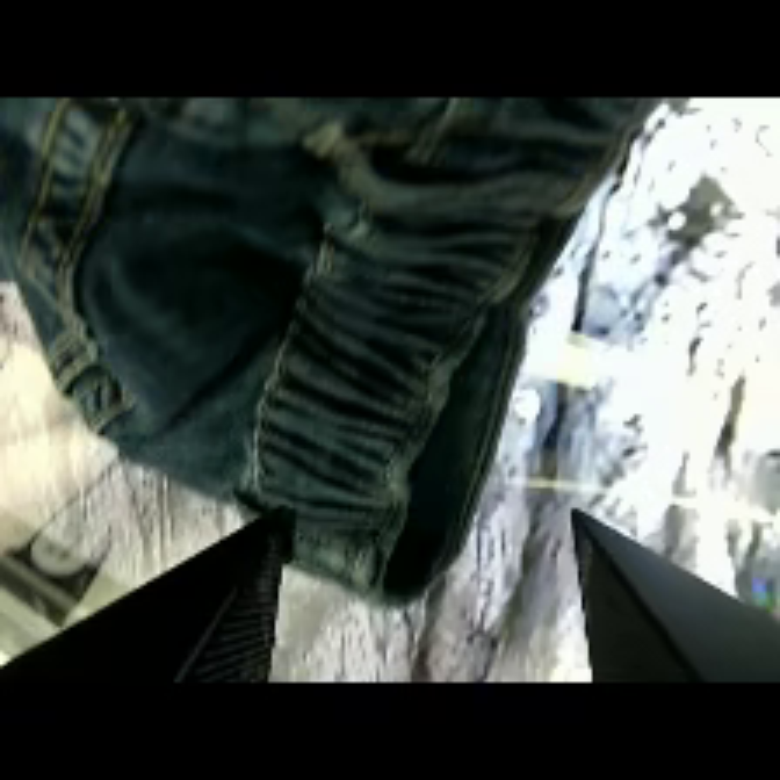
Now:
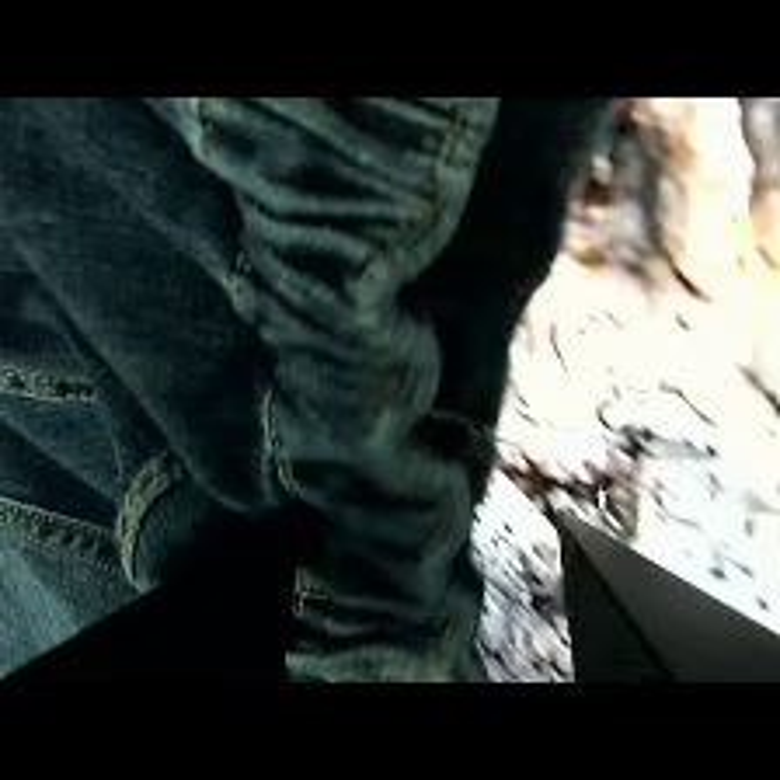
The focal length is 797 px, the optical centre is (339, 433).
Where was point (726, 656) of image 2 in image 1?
on the gripper
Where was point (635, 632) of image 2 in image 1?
on the gripper
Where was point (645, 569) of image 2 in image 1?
on the gripper
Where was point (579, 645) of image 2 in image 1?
on the gripper
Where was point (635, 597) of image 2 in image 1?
on the gripper
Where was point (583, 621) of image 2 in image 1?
on the gripper
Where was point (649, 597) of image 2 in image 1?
on the gripper
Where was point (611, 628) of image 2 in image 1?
on the gripper
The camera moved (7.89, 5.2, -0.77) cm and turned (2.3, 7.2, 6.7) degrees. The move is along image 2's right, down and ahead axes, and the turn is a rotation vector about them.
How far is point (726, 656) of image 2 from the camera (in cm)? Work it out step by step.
Match in image 1: it moves with the camera, so can't triangulate
Depth by eye ≈ 10.3 cm
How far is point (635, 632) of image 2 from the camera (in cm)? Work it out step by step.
Match in image 1: it moves with the camera, so can't triangulate
Depth by eye ≈ 12.0 cm
